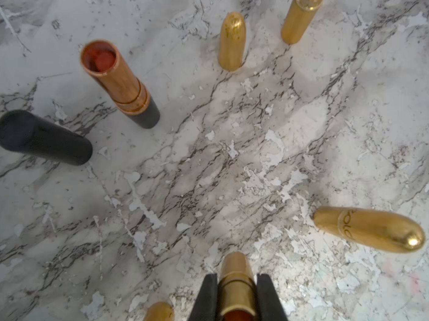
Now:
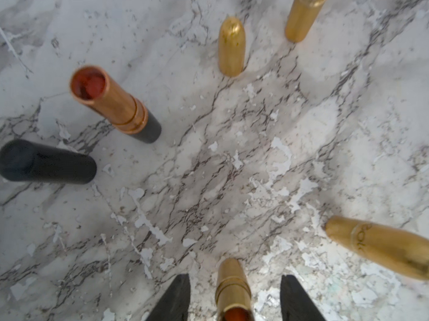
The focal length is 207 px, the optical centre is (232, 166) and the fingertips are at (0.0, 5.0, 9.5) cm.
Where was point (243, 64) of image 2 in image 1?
[242, 60]
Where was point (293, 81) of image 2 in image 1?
[287, 79]
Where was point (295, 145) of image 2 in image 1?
[288, 138]
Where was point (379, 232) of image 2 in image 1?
[363, 214]
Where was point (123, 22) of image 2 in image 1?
[126, 11]
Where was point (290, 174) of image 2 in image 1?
[282, 166]
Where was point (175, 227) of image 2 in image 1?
[170, 212]
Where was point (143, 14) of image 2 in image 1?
[146, 5]
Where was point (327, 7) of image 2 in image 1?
[319, 15]
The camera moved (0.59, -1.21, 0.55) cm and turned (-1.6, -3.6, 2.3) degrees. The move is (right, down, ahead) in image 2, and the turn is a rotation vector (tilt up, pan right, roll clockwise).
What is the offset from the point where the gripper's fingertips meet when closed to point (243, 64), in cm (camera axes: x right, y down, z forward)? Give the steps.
Match in image 1: (242, 60)
Lens distortion: small
Corrected for the turn = (242, 60) rotated by (1.6, 3.6, -2.3) degrees = (251, 52)
Shift in y = 52 − 64 = -12 px
Pixels from centre = 52 − 166 = -114 px
Depth = (focal length × move down − pixels from centre × move ahead) ÷ shift = (207 × (-1.21) − (-114) × 0.55) ÷ (-12) = (-250.47 − (-62.7)) ÷ (-12) = -187.77 ÷ (-12) = 15.6 cm
Right of the camera ≈ 0.8 cm
Down from the camera ≈ -7.2 cm
Offset = (right, down, depth) − fingertips = (0.8, -7.2, 15.6) − (0.0, 5.0, 9.5) = (0.8, -12.2, 6.1) cm
Between the fingers? no
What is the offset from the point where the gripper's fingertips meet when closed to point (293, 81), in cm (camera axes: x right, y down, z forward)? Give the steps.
Match in image 1: (287, 79)
Lens distortion: small
Corrected for the turn = (287, 79) rotated by (1.6, 3.6, -2.3) degrees = (298, 68)
Shift in y = 68 − 81 = -13 px
Pixels from centre = 68 − 166 = -98 px
Depth = (focal length × move down − pixels from centre × move ahead) ÷ shift = (207 × (-1.21) − (-98) × 0.55) ÷ (-13) = (-250.47 − (-53.9)) ÷ (-13) = -196.57 ÷ (-13) = 15.1 cm
Right of the camera ≈ 4.5 cm
Down from the camera ≈ -5.8 cm
Offset = (right, down, depth) − fingertips = (4.5, -5.8, 15.1) − (0.0, 5.0, 9.5) = (4.5, -10.8, 5.6) cm
Between the fingers? no
